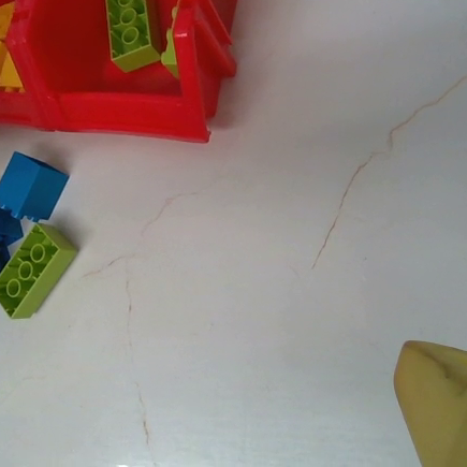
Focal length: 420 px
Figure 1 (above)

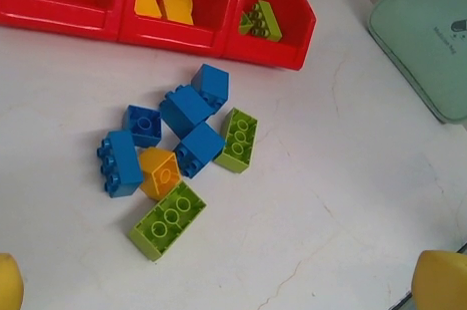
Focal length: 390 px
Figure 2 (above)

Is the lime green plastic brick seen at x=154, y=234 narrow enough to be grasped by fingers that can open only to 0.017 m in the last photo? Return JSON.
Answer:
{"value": false}
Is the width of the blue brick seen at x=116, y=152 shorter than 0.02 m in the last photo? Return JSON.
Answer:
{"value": false}
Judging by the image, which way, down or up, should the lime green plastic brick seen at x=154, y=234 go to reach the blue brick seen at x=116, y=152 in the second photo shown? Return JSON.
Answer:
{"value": "up"}
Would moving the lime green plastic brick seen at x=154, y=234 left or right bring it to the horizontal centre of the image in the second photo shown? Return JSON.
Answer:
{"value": "right"}
